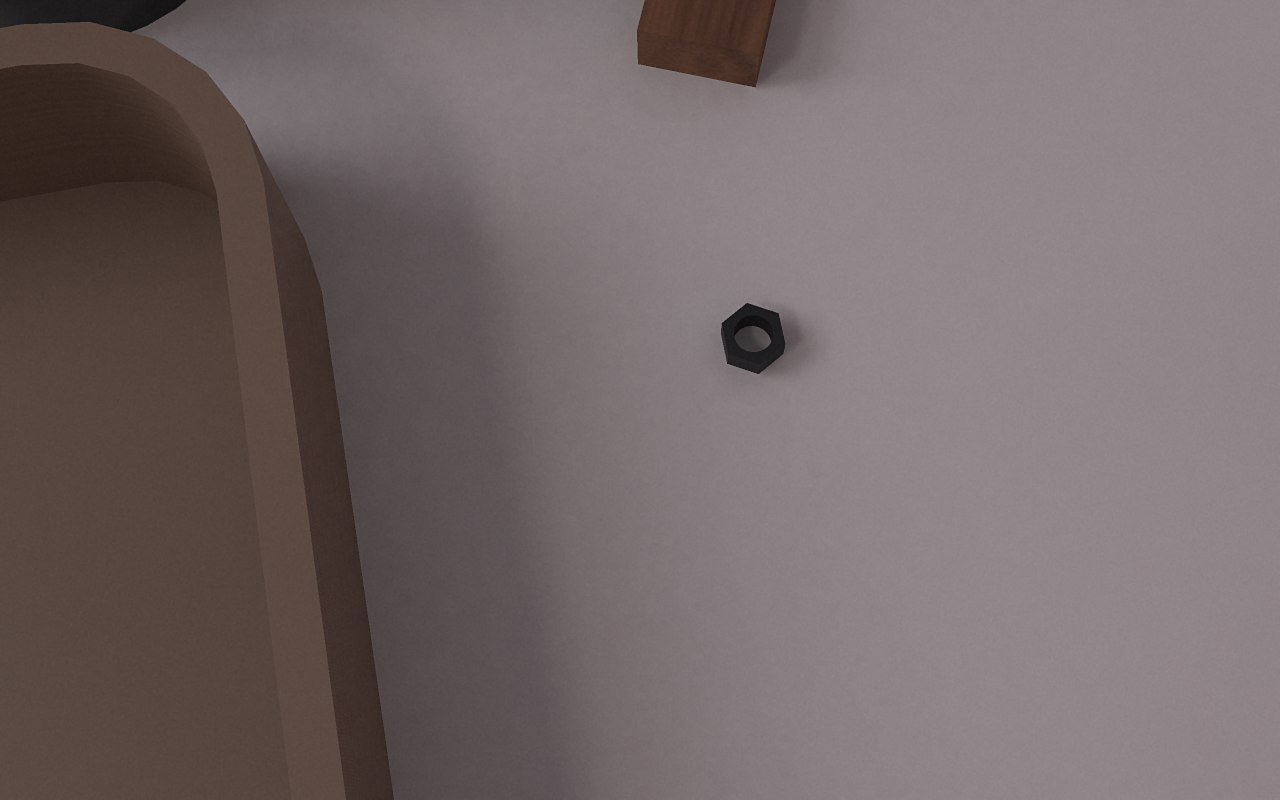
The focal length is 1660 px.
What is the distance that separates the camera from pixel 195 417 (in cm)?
27.4

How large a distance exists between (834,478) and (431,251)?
0.259ft

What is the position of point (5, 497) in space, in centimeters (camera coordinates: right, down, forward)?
(-10.3, 1.6, 27.0)

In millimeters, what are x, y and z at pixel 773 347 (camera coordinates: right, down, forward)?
(22, -9, 274)

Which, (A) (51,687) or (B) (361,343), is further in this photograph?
(B) (361,343)

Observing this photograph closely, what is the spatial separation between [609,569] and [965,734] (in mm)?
62

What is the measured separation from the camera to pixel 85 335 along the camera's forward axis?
278 millimetres

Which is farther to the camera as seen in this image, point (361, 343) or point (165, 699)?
point (361, 343)

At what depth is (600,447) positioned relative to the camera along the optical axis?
27.4 cm

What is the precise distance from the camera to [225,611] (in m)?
0.264

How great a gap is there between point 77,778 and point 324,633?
0.062m

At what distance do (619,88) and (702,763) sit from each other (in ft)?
0.388

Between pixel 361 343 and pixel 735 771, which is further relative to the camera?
pixel 361 343

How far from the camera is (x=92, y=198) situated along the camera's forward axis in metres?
0.286

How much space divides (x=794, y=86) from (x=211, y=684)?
14.2cm

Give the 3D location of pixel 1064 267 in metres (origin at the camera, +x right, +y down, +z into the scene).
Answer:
(0.072, -0.023, 0.283)

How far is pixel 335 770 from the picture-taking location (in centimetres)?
21.6

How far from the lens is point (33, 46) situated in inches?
9.82

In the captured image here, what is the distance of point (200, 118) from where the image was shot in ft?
0.805

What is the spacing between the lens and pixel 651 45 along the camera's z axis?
289 mm

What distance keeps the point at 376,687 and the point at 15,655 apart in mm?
57
